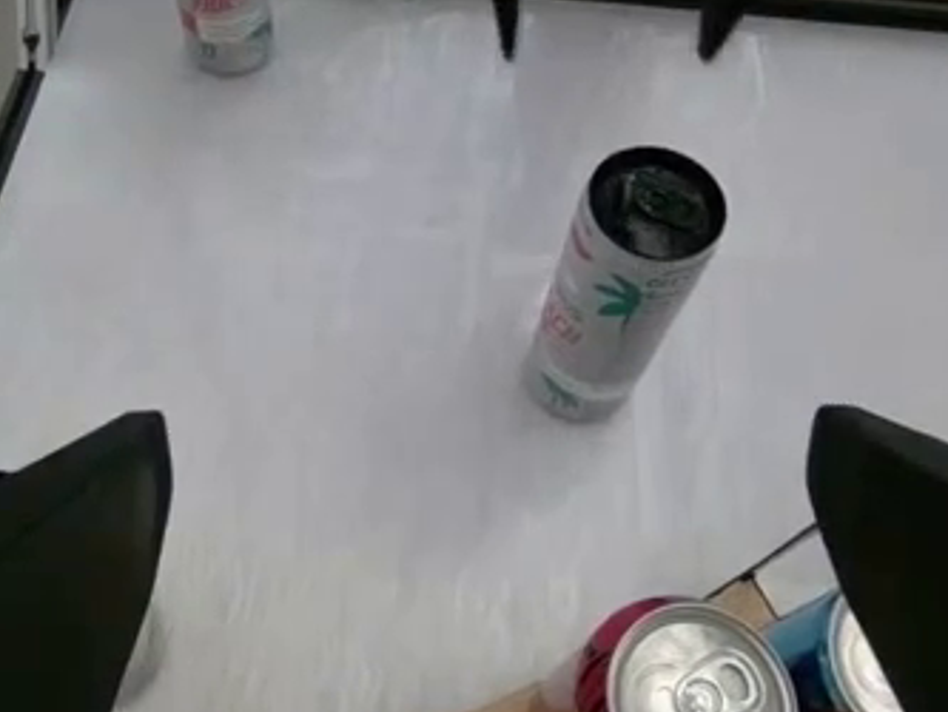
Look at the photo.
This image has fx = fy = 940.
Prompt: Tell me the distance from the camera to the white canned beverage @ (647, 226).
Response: It's about 35.6 centimeters away.

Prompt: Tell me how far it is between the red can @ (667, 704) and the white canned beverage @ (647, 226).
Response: roughly 17.3 centimeters

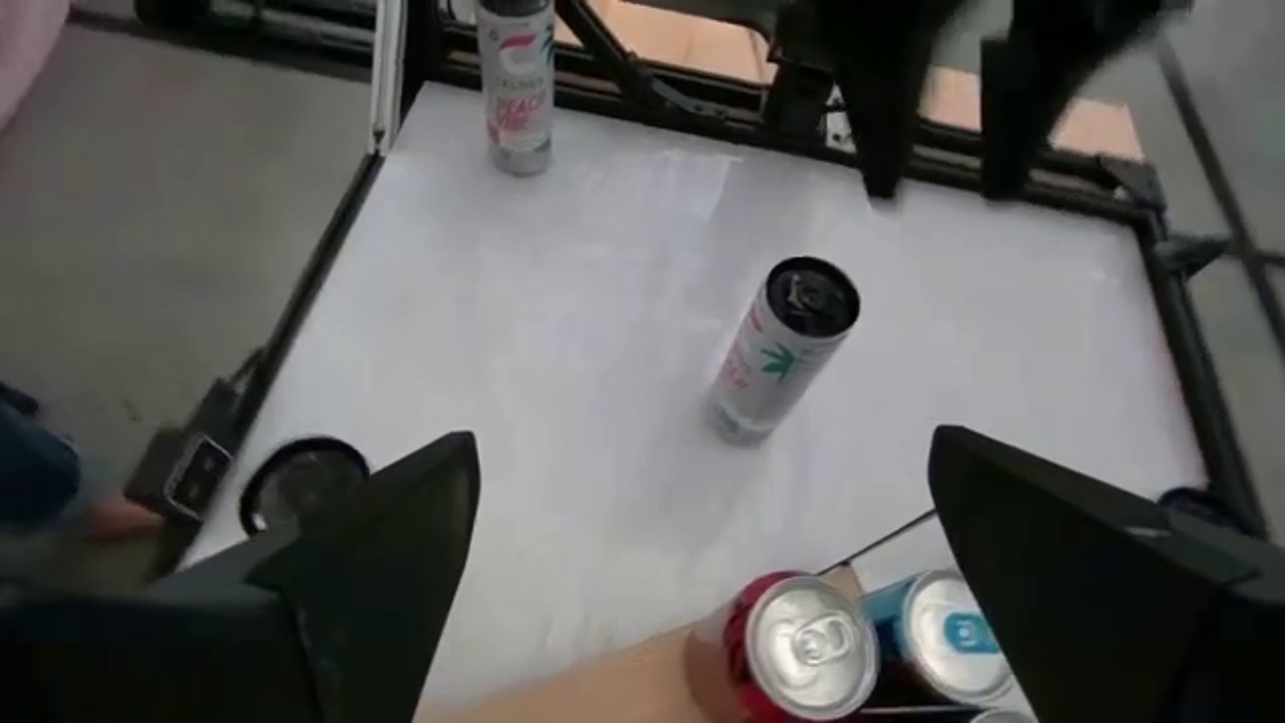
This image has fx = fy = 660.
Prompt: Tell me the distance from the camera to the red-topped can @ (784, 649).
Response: It's about 26.4 centimeters away.

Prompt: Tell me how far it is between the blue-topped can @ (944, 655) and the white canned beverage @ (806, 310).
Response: roughly 17.9 centimeters

